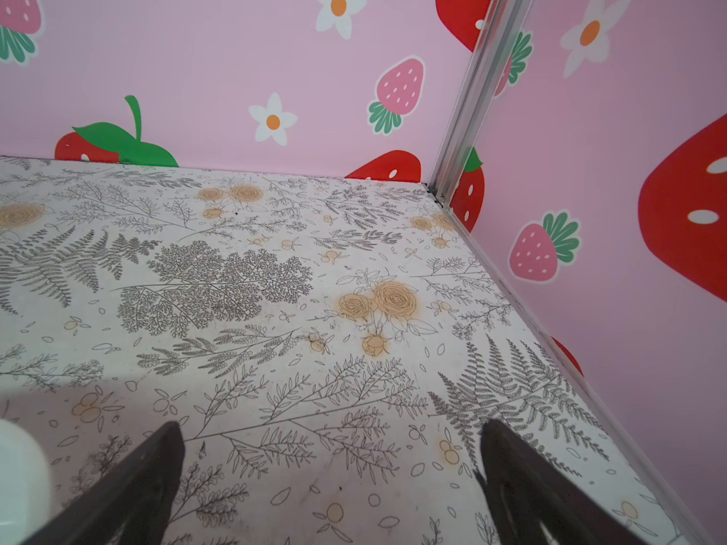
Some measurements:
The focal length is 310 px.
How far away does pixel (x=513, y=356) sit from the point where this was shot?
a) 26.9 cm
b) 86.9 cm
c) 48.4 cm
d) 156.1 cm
a)
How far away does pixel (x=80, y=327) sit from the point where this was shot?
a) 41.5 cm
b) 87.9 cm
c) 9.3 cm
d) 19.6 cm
d)
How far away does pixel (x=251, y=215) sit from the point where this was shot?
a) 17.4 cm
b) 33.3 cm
b)
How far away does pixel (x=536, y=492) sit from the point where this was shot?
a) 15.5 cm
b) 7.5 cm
b)
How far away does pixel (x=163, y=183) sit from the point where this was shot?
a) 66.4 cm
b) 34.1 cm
b)
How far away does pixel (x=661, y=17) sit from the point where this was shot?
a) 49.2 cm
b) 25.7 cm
b)
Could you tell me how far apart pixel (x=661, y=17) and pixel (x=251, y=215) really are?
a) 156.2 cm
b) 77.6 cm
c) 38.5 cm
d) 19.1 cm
c)
